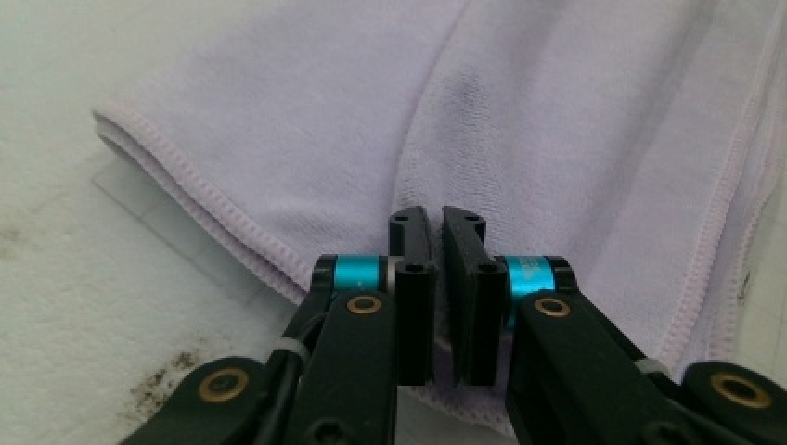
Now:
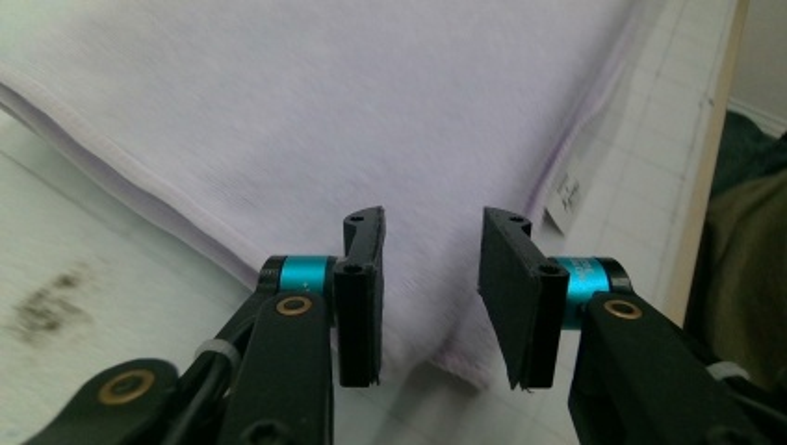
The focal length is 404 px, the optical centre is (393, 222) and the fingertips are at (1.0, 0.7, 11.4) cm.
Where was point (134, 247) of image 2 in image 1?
[256, 319]
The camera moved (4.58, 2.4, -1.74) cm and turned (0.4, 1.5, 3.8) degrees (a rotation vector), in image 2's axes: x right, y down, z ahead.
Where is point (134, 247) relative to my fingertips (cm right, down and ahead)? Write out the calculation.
In image 1: (256, 319)
Lens distortion: small
Corrected for the turn = (256, 319) rotated by (-0.4, -1.5, -3.8) degrees = (251, 332)
Parallax in x = 251 - 134 = 117 px
Pixels from centre = 251 - 393 = -142 px
Depth = (focal length * move right - pixels from centre * move ahead) / parallax = (404 * 4.58 - (-142) * (-1.74)) / 117 = (1850.32 - 247.08) / 117 = 1603.24 / 117 = 13.7 cm
Right of the camera = (x - centre x) * depth / focal length = (134 - 393) * 13.7 / 404 = -8.8 cm
Down from the camera = (y - centre y) * depth / focal length = (247 - 222) * 13.7 / 404 = 0.8 cm
From the fingertips = (right, down, depth) - fingertips = (-8.8, 0.8, 13.7) - (1.0, 0.7, 11.4) = (-9.8, 0.1, 2.3) cm
Between the fingers? no
